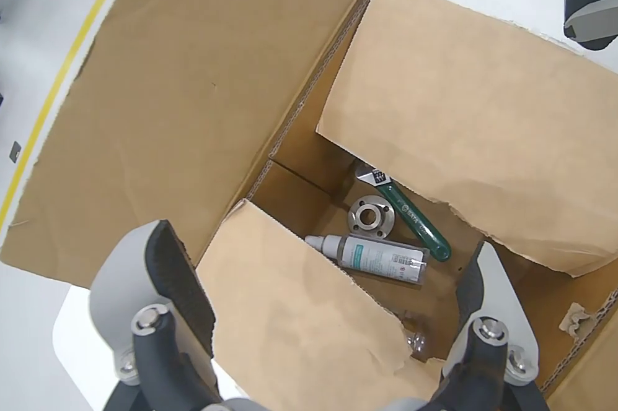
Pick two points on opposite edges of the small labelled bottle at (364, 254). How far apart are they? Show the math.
Physical span ≈ 3.7 cm
Endpoints: (361, 272), (368, 238)
Span in the image = √((368 - 361)² + (272 - 238)²) = 35 px
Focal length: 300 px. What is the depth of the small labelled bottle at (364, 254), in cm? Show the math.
Depth = focal length × physical span / span in the image = 300 × 3.7 / 35 = 31.7 cm
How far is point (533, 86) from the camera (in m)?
0.169
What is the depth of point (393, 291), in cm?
32.8
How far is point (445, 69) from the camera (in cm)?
19.5
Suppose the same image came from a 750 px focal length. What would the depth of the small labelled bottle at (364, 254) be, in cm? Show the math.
Depth = focal length × physical span / span in the image = 750 × 3.7 / 35 = 79.3 cm
